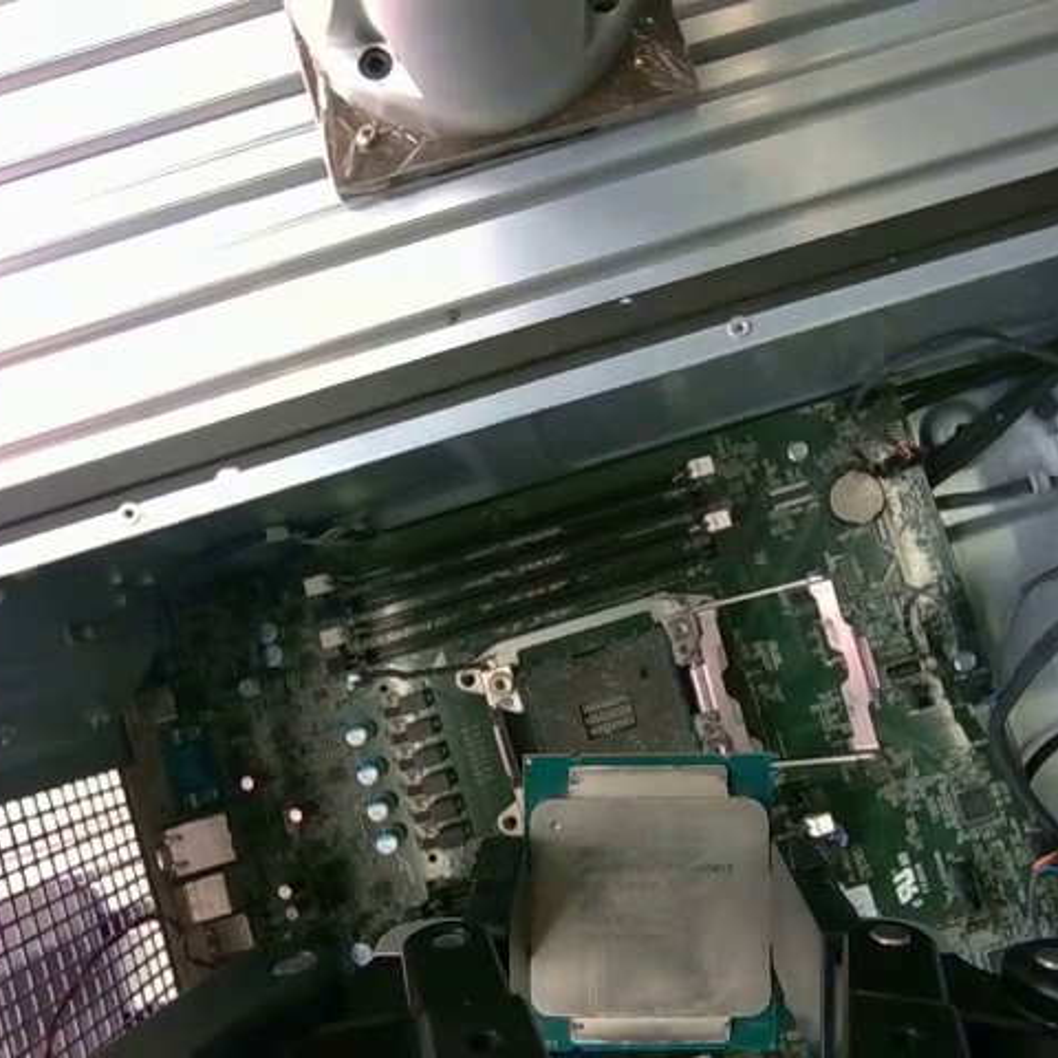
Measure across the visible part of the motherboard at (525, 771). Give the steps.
Actual size ≈ 30.4 cm
Opposite edges: (161, 856), (983, 666)
Apparent size = √((983 - 161)² + (856 - 666)²) = 844 px
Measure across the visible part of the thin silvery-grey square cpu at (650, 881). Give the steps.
Actual size ≈ 3.8 cm
Opposite edges: (650, 799), (650, 1017)
Apparent size = 1017 - 799 = 218 px
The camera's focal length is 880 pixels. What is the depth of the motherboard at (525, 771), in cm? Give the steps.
Distance = focal length · actual size / apparent size = 880 · 30.4 / 844 = 31.7 cm
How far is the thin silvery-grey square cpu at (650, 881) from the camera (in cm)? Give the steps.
Distance = focal length · actual size / apparent size = 880 · 3.8 / 218 = 15.3 cm
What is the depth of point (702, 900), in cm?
15.4
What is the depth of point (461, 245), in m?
0.370
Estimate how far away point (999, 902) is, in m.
0.321
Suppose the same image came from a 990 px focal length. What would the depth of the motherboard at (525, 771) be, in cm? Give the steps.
Distance = focal length · actual size / apparent size = 990 · 30.4 / 844 = 35.7 cm
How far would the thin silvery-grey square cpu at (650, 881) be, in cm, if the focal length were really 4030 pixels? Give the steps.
Distance = focal length · actual size / apparent size = 4030 · 3.8 / 218 = 70.2 cm
